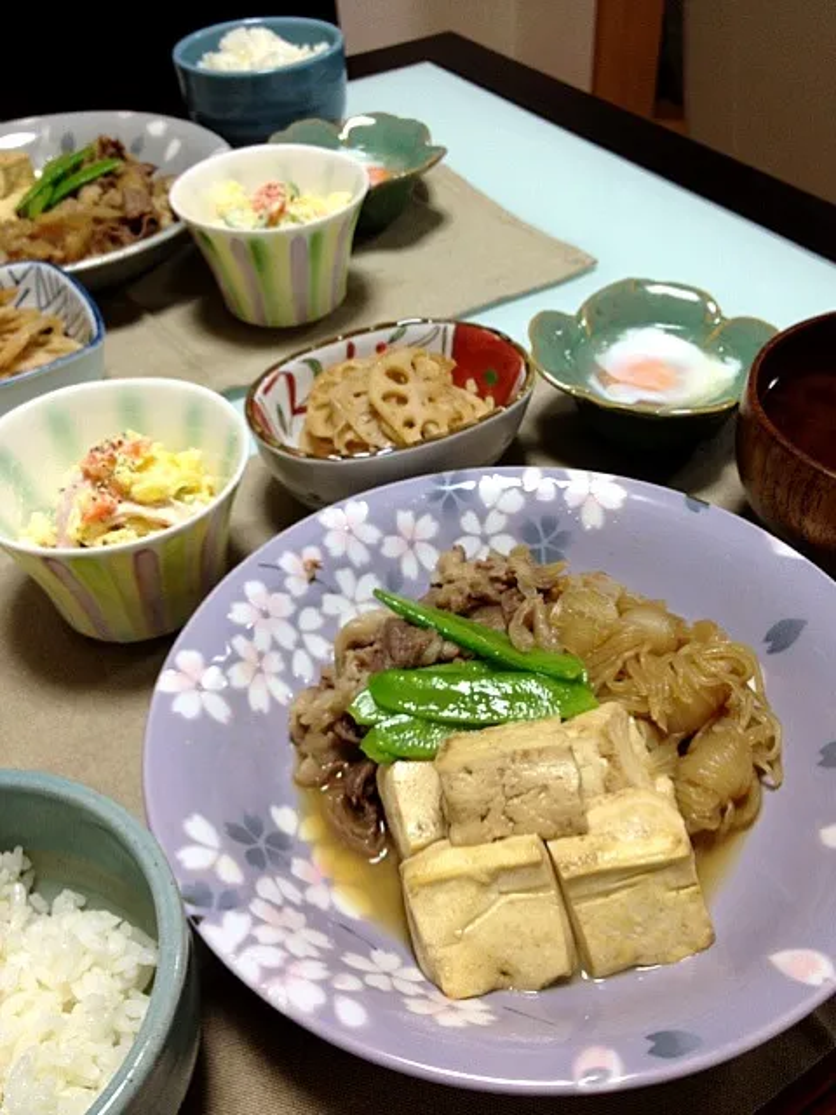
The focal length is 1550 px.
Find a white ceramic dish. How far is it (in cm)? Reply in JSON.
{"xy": [406, 462], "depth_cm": 65.7}
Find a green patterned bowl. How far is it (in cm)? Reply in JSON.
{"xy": [626, 319], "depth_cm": 75.7}
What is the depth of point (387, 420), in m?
0.687
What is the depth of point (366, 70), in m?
1.116
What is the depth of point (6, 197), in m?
0.901
